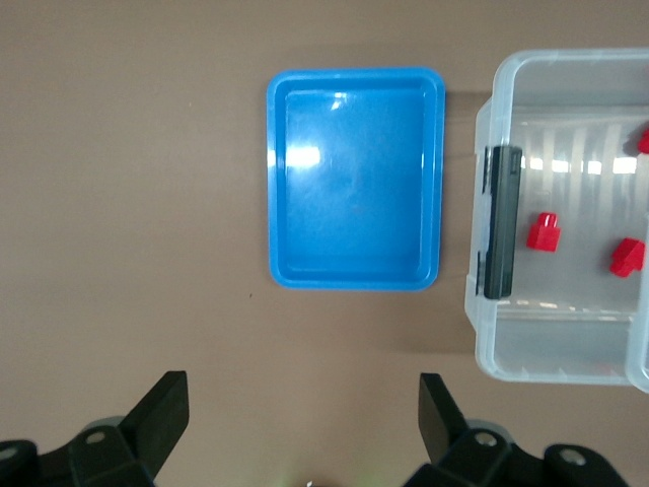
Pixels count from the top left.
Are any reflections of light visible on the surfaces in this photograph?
Yes, bright reflections are visible on the shiny plastic surfaces.
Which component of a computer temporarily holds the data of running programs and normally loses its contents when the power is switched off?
Random-access memory (RAM)
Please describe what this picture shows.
The picture shows a blue tray beside a clear plastic container holding red pieces on a brownish surface, with two black gripper parts at the lower edge.
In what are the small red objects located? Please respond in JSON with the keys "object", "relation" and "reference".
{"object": "small red objects", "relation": "in", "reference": "clear plastic container"}
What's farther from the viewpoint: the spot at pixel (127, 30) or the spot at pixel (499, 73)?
The spot at pixel (127, 30)
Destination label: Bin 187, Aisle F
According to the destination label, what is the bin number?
Bin 187
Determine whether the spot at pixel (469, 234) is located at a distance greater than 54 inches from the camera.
No
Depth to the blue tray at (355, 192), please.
24.7 inches
